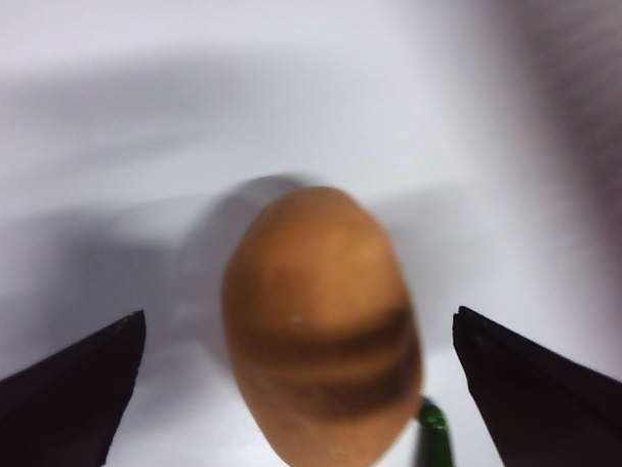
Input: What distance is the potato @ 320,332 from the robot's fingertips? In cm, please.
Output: Distance is 0.7 centimetres.
